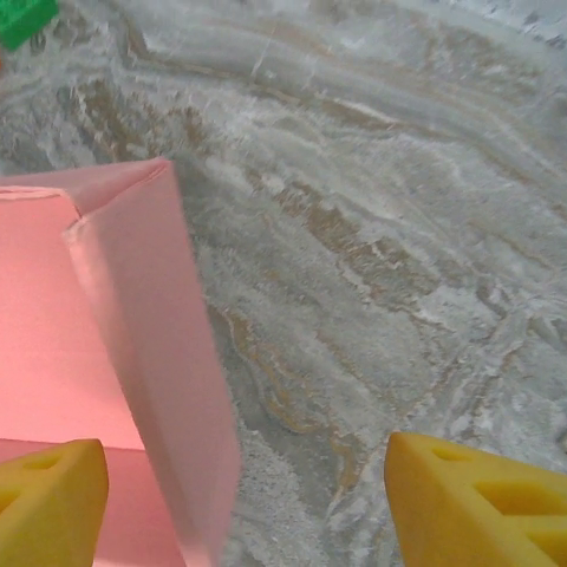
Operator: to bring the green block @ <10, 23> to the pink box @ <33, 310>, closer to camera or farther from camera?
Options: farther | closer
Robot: closer
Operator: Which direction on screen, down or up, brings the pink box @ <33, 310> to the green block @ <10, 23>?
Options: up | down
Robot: up
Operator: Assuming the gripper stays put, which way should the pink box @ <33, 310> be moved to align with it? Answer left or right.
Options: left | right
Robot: right
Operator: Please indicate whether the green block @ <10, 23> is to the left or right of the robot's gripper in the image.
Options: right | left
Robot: left
